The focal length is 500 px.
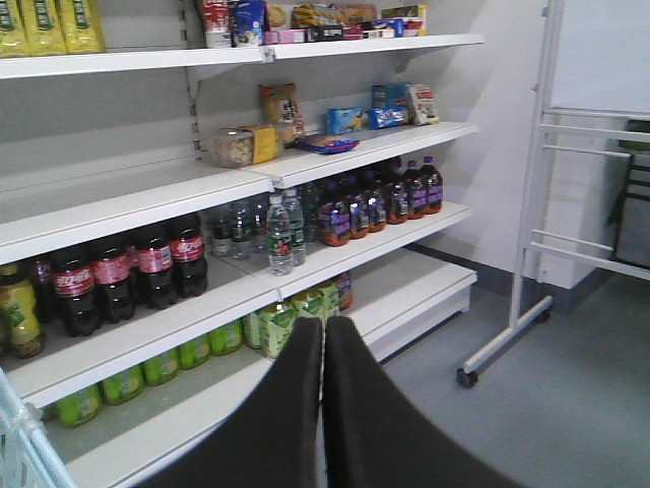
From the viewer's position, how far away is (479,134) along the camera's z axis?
1.919m

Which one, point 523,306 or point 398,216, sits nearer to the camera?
point 398,216

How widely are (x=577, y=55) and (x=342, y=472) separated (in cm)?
147.4

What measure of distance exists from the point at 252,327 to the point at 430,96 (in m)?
1.038

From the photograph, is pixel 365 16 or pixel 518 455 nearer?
pixel 518 455

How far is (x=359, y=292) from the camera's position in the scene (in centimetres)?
176.3

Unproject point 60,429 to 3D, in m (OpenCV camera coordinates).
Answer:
(-0.619, 0.474, 1.196)

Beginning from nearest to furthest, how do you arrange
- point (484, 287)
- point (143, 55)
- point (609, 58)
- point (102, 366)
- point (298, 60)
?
1. point (143, 55)
2. point (102, 366)
3. point (609, 58)
4. point (298, 60)
5. point (484, 287)

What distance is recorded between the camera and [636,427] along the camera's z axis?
1.337m

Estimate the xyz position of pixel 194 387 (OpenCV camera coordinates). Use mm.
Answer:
(-335, 415, 1317)

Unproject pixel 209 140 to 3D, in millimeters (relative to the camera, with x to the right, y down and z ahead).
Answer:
(-295, -230, 1313)

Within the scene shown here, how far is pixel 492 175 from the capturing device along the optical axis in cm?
193.1

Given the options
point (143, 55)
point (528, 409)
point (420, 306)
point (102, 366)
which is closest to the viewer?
point (143, 55)

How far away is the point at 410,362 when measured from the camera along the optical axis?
164.7cm

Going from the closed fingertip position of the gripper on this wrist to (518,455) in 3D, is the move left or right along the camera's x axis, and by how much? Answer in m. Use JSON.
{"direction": "right", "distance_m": 0.489}

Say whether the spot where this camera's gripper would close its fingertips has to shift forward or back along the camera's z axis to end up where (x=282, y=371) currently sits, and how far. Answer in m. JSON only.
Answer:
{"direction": "back", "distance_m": 0.031}

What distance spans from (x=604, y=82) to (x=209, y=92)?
3.372ft

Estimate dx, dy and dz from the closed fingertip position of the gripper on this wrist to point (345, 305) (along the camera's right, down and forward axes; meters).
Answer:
(0.074, 0.219, 1.512)

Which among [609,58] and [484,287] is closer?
[609,58]

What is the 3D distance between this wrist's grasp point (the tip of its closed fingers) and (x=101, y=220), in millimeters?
938

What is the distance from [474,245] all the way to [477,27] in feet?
2.748

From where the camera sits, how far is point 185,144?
138.4 centimetres

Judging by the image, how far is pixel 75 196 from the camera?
43.76 inches

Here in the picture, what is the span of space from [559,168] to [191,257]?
1.271m

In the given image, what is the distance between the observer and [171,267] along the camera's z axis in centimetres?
120.9

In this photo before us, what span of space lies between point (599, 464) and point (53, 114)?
5.050 ft

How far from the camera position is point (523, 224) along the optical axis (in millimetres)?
1521
